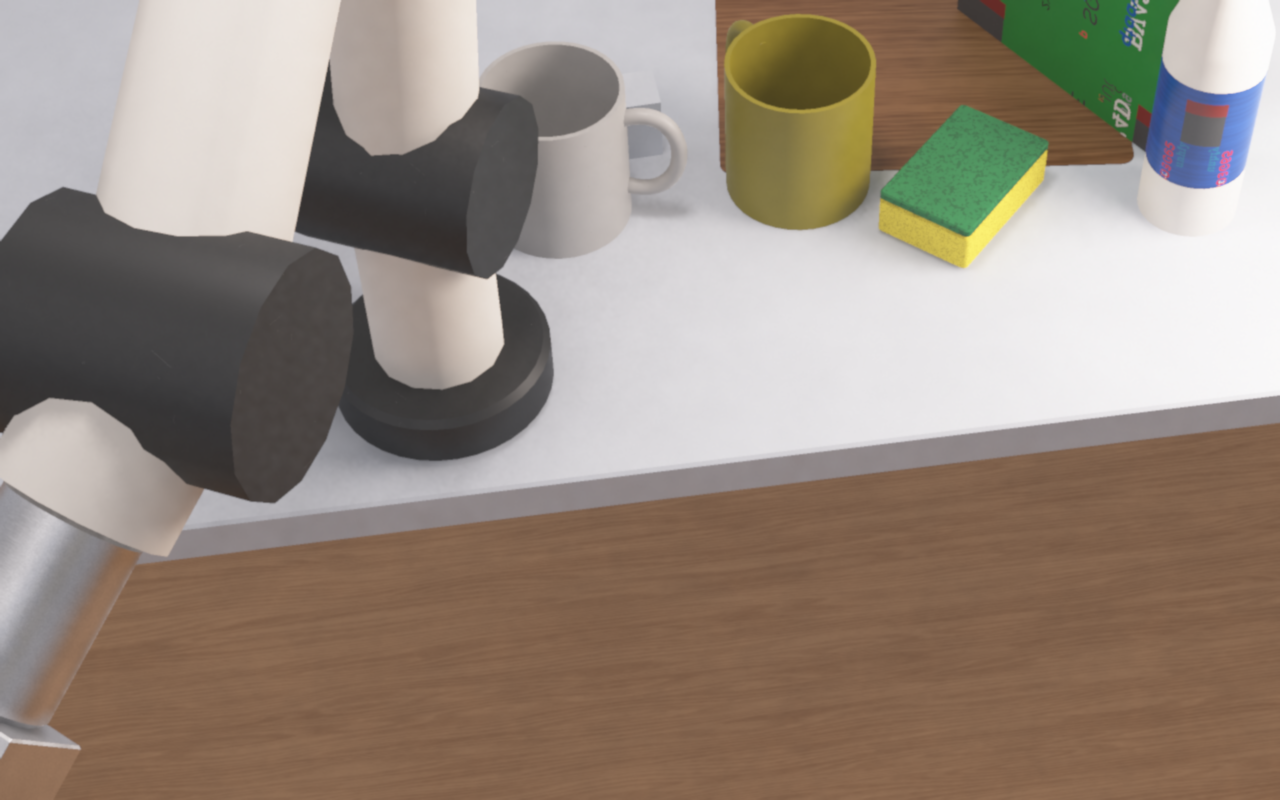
the sponge at (962, 185) distance to camera: 1.34 m
viewer distance to the mug at (587, 159): 1.31 m
deeper object, the spot at pixel (603, 737) vs the spot at pixel (583, 238): the spot at pixel (603, 737)
the spot at pixel (823, 180) distance from viewpoint: 1.34 m
real distance the sponge at (962, 185) to the mug at (587, 159): 0.23 m
the spot at pixel (1224, 17) depth: 1.24 m
estimated 3D distance, the spot at pixel (248, 474) to the spot at pixel (796, 179): 0.61 m
range to the spot at pixel (796, 179): 1.34 m
